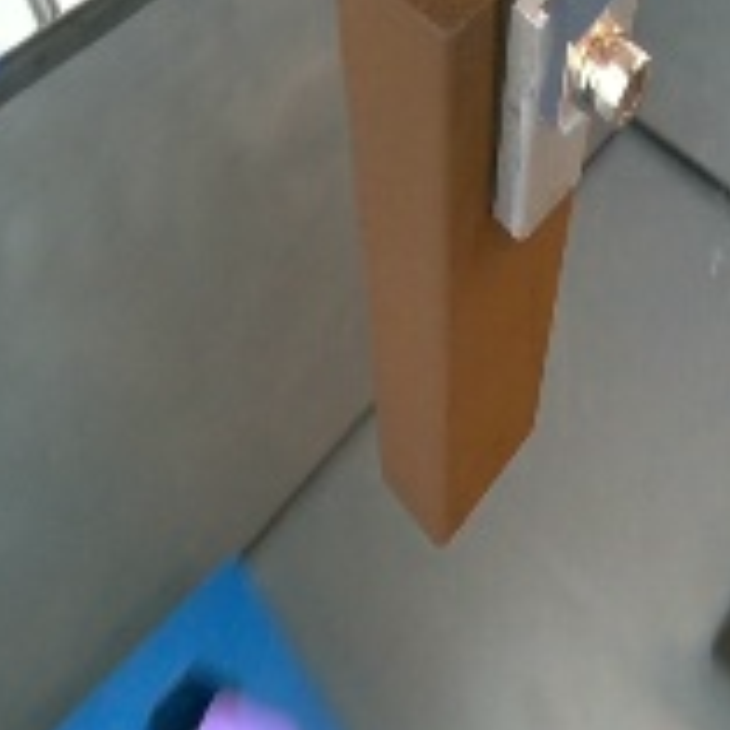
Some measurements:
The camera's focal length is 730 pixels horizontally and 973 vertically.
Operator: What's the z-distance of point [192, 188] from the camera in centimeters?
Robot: Roughly 38.9 cm from the viewpoint.
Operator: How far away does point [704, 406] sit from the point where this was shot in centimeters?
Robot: The depth is 43.3 cm.
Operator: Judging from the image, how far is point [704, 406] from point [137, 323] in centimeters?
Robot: 33.0 cm or so.
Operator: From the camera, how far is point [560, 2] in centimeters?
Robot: Roughly 10.8 cm from the viewpoint.
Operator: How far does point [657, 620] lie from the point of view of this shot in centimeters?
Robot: Maybe 38.3 cm.
